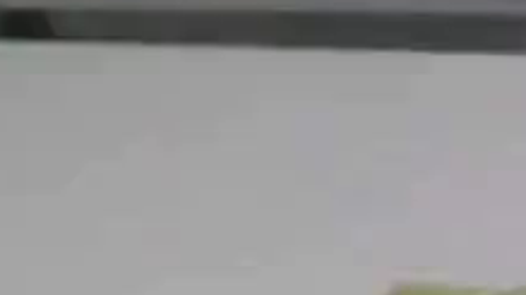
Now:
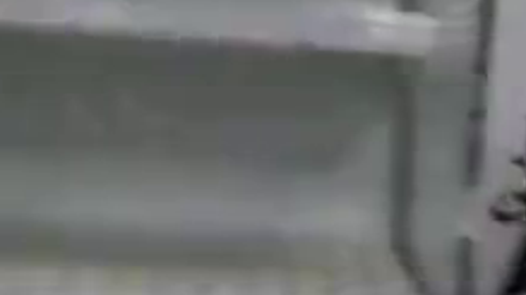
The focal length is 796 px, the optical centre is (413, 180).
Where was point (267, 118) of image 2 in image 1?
out of view
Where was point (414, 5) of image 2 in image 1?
out of view
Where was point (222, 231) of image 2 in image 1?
out of view
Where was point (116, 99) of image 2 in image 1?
out of view
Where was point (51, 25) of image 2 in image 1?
out of view
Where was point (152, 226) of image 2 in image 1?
out of view
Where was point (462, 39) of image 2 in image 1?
out of view
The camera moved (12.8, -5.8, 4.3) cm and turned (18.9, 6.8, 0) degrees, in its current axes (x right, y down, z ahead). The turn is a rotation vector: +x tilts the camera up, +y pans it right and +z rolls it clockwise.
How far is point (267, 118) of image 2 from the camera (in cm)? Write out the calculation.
In image 1: out of view, so can't triangulate
Depth ≈ 132.4 cm
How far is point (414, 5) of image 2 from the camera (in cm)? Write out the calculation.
In image 1: out of view, so can't triangulate
Depth ≈ 136.6 cm
